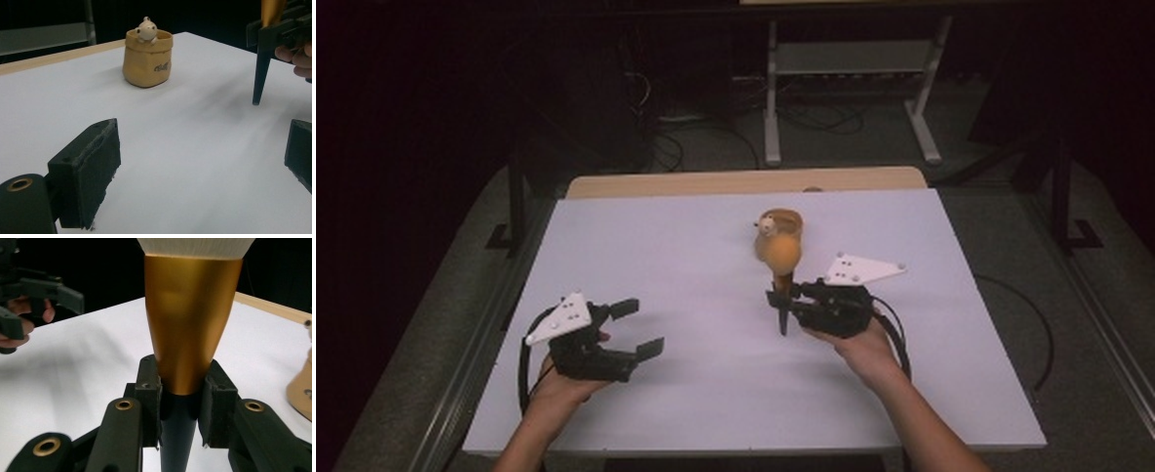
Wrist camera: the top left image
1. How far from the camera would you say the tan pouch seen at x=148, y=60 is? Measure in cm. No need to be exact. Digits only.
33
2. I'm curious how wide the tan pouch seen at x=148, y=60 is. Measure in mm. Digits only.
73
